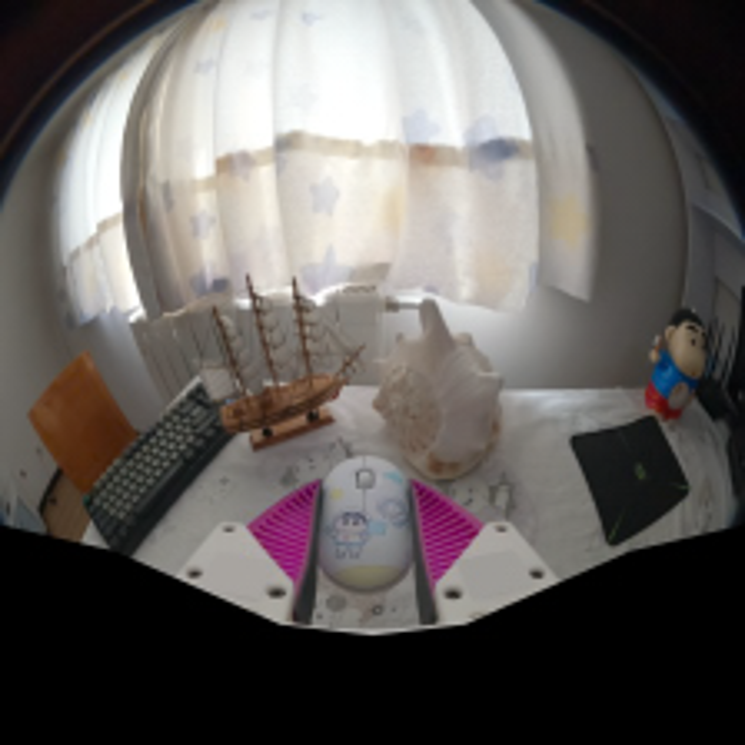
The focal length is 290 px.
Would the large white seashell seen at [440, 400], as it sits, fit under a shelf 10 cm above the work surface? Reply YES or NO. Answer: NO.
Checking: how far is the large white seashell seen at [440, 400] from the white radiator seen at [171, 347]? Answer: Approximately 81 cm.
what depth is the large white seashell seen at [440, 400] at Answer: The depth is 32 cm.
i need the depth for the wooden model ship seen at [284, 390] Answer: It's about 38 cm away.
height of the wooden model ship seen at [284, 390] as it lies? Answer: I'd say 19 cm.
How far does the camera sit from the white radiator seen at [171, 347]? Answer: Looks like 73 cm.
